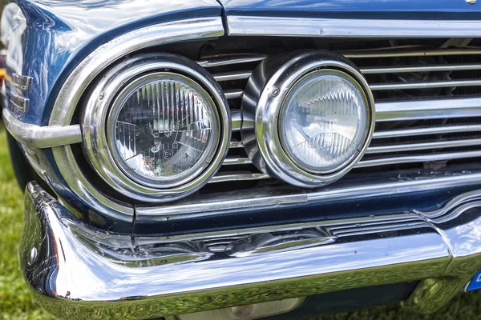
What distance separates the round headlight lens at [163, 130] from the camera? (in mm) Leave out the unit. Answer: 1001
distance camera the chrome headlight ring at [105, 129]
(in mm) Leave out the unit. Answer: 974
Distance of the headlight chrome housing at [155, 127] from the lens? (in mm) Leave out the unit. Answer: 999
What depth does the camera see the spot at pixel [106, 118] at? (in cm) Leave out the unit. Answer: 97.2
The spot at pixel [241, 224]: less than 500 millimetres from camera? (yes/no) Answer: no
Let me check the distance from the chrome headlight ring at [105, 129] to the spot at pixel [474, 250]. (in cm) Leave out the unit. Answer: 50.3
